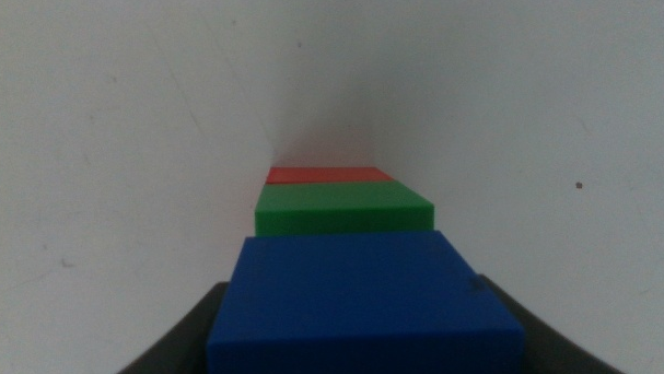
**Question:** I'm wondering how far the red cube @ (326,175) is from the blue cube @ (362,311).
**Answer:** 0.120 metres

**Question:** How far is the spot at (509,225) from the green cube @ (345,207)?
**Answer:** 0.121 metres

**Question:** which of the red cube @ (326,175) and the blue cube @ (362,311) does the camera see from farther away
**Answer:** the red cube

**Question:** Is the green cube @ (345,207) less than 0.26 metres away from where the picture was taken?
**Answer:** yes

